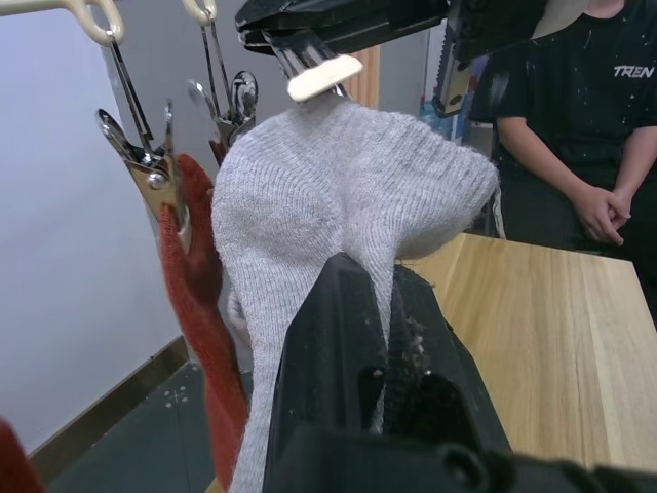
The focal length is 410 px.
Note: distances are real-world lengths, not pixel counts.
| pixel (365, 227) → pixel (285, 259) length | 27 mm |
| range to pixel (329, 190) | 105 mm |
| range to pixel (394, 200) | 88 mm |
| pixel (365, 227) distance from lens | 88 mm |
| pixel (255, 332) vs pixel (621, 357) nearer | pixel (255, 332) |
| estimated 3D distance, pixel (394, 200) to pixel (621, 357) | 322 mm |
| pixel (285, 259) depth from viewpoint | 105 mm |
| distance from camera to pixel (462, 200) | 94 mm |
